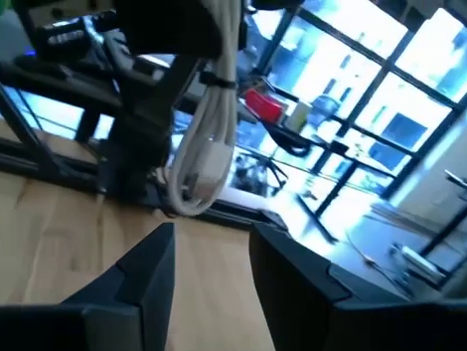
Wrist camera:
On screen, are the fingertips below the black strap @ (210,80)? Yes
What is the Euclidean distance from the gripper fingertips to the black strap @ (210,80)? Approx. 74 millimetres
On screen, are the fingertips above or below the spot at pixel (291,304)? Above
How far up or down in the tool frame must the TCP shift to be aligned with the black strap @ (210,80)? 46 millimetres up
